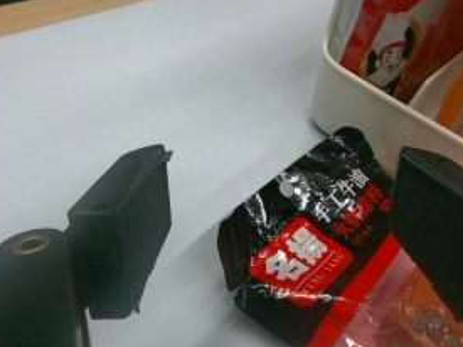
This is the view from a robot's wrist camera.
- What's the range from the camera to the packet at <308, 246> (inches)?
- Roughly 6.5 inches from the viewpoint.
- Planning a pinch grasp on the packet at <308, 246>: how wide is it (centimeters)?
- Maybe 6.4 centimeters.
